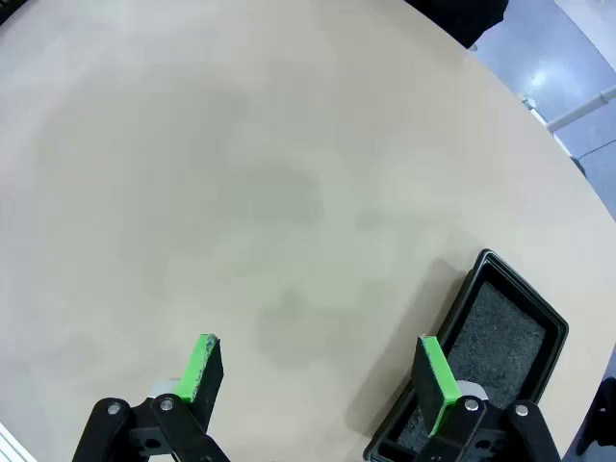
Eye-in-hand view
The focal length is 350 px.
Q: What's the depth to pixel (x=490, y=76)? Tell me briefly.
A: Maybe 32 cm.
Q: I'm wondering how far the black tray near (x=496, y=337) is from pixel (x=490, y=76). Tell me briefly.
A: Around 28 cm, point to point.
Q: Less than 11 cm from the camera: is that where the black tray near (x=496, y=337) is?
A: no
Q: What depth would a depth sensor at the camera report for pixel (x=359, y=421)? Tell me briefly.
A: Roughly 25 cm from the viewpoint.
